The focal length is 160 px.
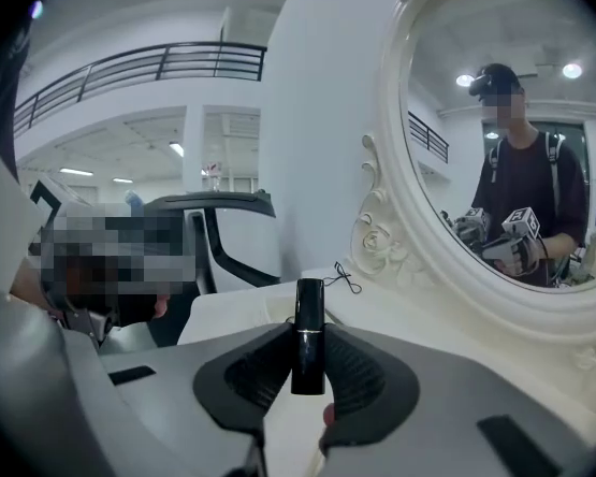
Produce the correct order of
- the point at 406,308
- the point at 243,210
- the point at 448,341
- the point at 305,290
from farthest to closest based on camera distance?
the point at 243,210
the point at 406,308
the point at 448,341
the point at 305,290

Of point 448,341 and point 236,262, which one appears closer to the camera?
point 448,341

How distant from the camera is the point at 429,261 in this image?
210 mm

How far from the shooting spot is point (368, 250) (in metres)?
0.324

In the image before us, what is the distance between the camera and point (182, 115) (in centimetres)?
188.3

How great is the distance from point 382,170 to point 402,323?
0.278m

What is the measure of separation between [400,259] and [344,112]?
1.436 feet

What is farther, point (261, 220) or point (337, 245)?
point (261, 220)

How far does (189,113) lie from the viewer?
5.171 feet

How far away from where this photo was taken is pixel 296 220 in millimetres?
844

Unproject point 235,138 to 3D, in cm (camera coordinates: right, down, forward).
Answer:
(-118.2, -188.1, 271.5)

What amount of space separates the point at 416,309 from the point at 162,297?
36.8 centimetres

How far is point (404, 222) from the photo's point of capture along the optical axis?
0.821 feet

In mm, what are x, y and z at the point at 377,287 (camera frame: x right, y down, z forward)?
(169, 104, 316)

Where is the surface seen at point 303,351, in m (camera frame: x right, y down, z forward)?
(0.003, 0.077, 0.098)

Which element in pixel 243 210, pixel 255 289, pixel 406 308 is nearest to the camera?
pixel 406 308

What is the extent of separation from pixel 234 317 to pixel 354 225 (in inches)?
14.42

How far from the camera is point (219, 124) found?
2195 mm

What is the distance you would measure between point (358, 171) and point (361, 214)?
0.401 feet

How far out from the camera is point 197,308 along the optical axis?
0.375 m

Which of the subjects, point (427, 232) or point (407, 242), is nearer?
point (427, 232)

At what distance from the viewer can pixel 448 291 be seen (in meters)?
0.181

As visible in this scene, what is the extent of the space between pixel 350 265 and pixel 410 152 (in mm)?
289
